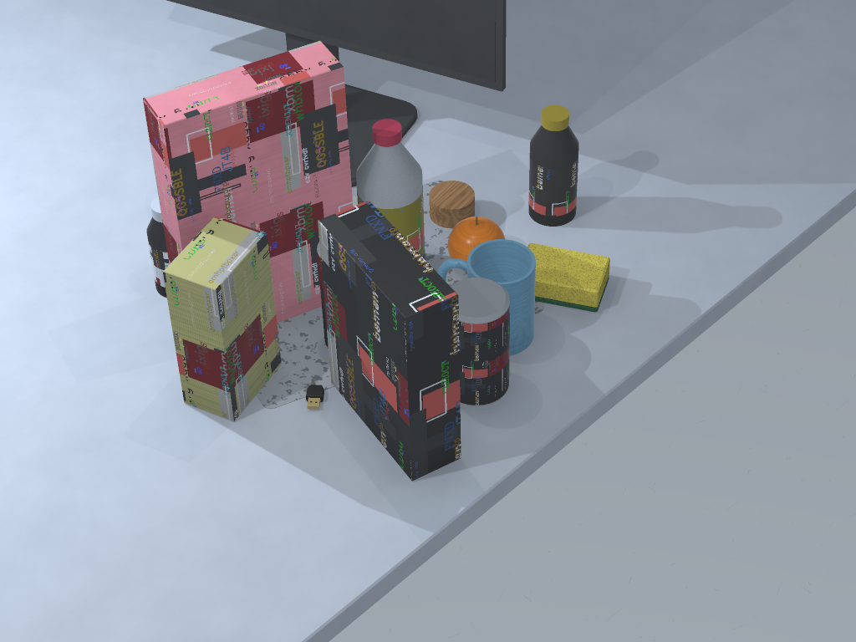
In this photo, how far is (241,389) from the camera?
5.969 ft

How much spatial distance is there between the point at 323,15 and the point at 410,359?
558 millimetres

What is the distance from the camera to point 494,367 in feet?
5.91

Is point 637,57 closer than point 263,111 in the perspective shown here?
No

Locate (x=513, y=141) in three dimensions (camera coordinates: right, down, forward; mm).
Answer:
(101, -212, 2153)

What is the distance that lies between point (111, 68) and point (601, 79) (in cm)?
61.1

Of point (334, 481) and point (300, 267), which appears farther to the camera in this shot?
point (300, 267)

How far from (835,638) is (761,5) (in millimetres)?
830

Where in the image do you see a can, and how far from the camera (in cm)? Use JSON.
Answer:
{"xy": [483, 340], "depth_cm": 177.1}

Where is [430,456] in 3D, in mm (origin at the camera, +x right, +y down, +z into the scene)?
(3, 131, 1757)

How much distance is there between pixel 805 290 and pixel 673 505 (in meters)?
0.51

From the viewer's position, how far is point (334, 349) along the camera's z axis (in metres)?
1.82

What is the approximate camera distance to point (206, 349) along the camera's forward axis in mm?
1772

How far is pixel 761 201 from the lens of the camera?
81.21 inches

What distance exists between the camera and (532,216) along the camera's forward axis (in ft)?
6.72

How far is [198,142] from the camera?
1.73 m

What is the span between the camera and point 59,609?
1.66 meters
